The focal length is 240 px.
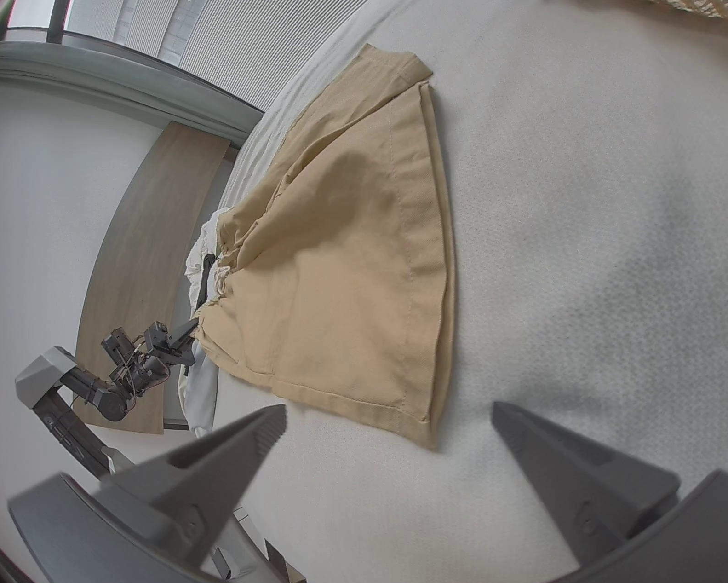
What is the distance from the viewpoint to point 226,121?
3.429 ft

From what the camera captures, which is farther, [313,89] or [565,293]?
[313,89]

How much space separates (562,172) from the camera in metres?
0.068

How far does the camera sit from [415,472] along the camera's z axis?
0.093m

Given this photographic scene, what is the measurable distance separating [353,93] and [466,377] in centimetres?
32.9

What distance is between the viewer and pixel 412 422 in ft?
0.328

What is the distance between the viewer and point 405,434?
0.102 metres

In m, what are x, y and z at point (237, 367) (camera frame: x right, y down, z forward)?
(-0.167, 0.099, 0.287)

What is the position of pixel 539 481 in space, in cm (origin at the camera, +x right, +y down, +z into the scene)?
(5.1, 5.8, 4.8)

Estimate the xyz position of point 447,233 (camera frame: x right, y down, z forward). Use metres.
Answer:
(0.039, -0.027, 0.106)

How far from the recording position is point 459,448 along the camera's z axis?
0.269ft

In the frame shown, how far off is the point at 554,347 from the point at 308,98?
548 millimetres

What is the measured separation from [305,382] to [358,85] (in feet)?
1.092

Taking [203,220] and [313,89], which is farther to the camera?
[203,220]

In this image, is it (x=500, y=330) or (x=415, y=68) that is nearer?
(x=500, y=330)

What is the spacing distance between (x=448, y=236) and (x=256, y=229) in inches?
8.74

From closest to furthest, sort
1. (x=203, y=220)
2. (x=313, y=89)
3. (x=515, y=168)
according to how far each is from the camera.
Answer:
(x=515, y=168)
(x=313, y=89)
(x=203, y=220)

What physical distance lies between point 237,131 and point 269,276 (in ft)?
4.490

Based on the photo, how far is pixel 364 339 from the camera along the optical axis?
5.31 inches

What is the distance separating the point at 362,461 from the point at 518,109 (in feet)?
0.675

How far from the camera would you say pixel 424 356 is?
104 mm

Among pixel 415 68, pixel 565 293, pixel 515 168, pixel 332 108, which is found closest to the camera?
pixel 565 293

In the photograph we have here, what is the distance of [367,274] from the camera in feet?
0.475
